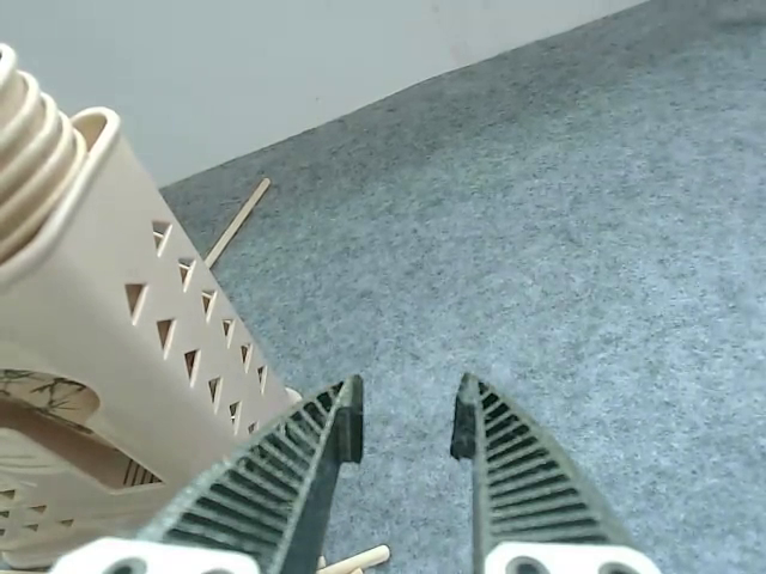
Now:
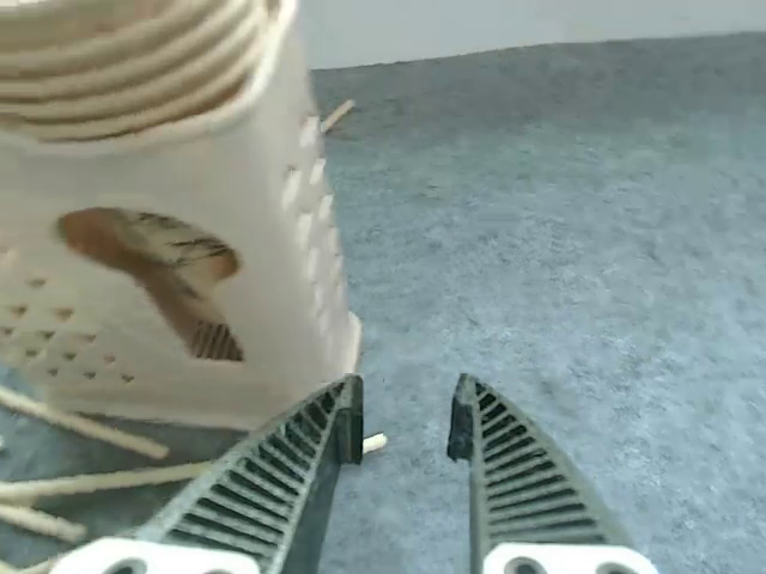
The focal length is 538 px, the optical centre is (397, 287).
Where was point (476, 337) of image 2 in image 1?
[421, 370]
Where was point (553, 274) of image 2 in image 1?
[479, 287]
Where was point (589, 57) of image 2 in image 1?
[476, 77]
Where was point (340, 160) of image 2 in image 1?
[262, 240]
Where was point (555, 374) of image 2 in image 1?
[500, 383]
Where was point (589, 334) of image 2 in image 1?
[526, 333]
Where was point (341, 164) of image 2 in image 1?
[265, 243]
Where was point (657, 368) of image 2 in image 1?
[597, 346]
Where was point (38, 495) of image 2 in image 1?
out of view
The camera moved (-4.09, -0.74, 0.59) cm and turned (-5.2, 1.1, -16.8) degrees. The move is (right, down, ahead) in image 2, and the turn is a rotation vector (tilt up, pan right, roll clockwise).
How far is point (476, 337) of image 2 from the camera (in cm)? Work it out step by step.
Same point in image 1: (421, 370)
Lens distortion: small
Corrected for the turn = (421, 370) rotated by (5.2, -1.1, 16.8) degrees = (393, 323)
Parallax in x = 393 − 476 = -83 px
Pixels from centre = 393 − 397 = -4 px
Depth = (focal length × move right − pixels from centre × move ahead) / parallax = (538 × (-4.09) − (-4) × 0.59) / (-83) = (-2200.42 − (-2.36)) / (-83) = -2198.06 / (-83) = 26.5 cm
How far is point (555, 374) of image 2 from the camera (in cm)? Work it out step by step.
Same point in image 1: (500, 383)
Lens distortion: small
Corrected for the turn = (500, 383) rotated by (5.2, -1.1, 16.8) degrees = (464, 357)
Parallax in x = 464 − 555 = -91 px
Pixels from centre = 464 − 397 = 67 px
Depth = (focal length × move right − pixels from centre × move ahead) / parallax = (538 × (-4.09) − 67 × 0.59) / (-91) = (-2200.42 − 39.53) / (-91) = -2239.95 / (-91) = 24.6 cm
